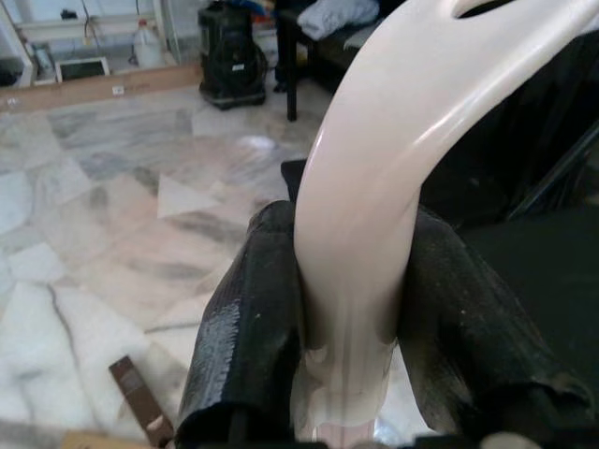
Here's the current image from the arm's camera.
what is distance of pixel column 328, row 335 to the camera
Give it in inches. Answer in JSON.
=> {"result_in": 2.9}
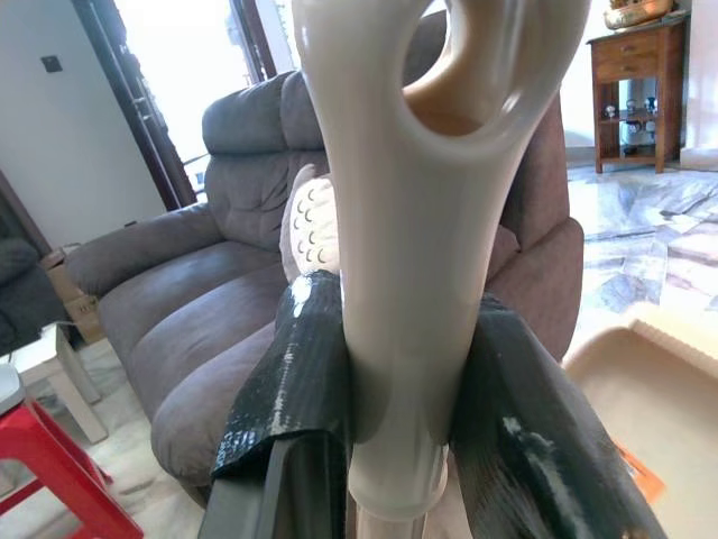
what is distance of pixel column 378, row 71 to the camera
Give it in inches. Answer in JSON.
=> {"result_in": 2.8}
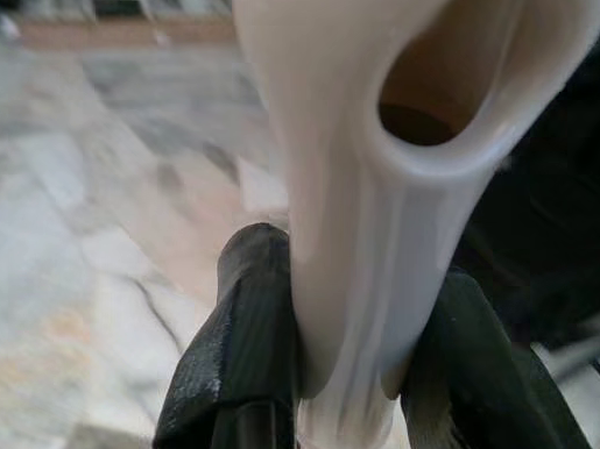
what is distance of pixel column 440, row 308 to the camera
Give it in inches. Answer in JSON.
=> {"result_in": 2.8}
